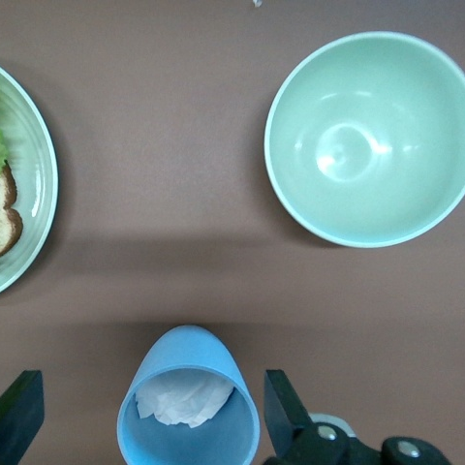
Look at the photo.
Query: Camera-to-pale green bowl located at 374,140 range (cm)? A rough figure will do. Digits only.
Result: 28
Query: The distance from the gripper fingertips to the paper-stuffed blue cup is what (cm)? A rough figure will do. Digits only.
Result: 14
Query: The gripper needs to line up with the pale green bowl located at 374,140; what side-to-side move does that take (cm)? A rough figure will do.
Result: right 15
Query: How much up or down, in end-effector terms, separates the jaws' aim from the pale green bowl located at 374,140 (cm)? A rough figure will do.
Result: up 12
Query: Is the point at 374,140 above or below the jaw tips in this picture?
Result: above
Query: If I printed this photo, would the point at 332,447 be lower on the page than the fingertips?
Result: yes
